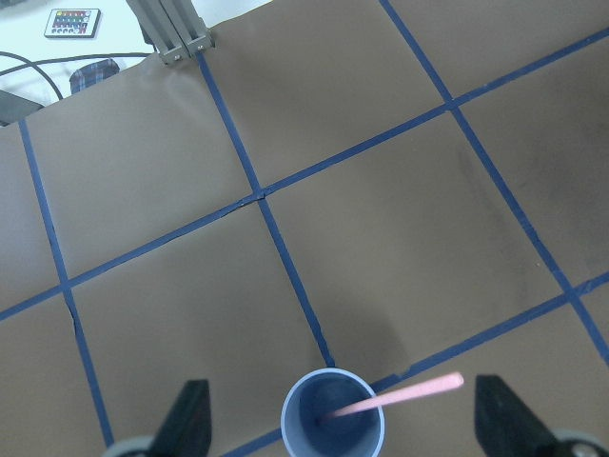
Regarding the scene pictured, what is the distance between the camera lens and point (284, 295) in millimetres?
470

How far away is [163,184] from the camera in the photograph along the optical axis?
523mm

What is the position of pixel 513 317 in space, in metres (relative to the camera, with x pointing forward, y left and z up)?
(0.437, -0.204, -0.088)

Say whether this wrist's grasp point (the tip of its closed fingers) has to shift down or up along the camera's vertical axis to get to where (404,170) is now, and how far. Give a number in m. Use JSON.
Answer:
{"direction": "up", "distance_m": 0.122}

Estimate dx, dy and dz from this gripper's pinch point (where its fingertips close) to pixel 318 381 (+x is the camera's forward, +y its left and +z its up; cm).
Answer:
(25.5, 0.1, -8.6)

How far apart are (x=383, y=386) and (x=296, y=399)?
4.18 inches

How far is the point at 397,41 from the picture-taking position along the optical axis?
0.536m

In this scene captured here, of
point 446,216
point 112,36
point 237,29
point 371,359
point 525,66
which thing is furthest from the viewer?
point 112,36

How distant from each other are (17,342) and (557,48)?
69.8cm

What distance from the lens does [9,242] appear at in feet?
1.726

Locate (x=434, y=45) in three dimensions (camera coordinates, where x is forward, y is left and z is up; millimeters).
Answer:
(529, -153, 219)

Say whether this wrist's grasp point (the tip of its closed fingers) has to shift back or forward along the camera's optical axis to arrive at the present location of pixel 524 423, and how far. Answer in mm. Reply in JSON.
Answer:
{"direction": "back", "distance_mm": 45}

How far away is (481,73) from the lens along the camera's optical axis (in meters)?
0.512

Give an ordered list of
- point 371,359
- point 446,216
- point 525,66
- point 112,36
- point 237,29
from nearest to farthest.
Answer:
1. point 371,359
2. point 446,216
3. point 525,66
4. point 237,29
5. point 112,36

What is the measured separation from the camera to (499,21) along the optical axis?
20.74 inches

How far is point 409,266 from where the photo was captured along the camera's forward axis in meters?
0.462

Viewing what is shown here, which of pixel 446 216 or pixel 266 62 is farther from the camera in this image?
pixel 266 62

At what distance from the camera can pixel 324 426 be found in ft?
1.409

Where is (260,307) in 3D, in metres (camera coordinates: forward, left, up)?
(0.470, 0.049, -0.083)

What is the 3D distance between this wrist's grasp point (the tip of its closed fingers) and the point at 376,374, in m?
0.297

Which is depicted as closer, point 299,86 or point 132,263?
point 132,263

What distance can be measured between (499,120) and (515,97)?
0.034 m

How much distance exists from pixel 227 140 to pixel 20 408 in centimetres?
37.1

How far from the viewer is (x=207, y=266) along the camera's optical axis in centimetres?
48.9

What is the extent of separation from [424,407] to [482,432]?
310 mm

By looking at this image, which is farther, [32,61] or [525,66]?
[32,61]

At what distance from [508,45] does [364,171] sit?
9.02 inches
